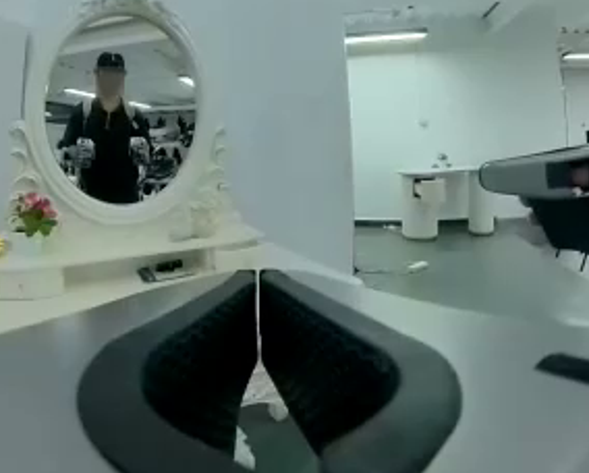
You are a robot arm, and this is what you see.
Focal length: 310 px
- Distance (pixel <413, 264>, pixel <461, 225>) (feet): 4.9
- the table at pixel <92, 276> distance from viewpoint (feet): 2.5
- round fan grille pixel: not visible
